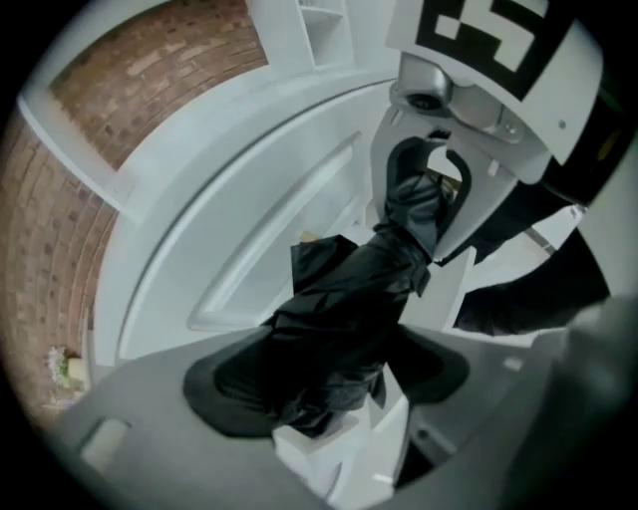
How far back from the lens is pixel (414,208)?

10.7 centimetres.

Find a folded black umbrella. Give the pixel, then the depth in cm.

(344,300), 10.3 centimetres

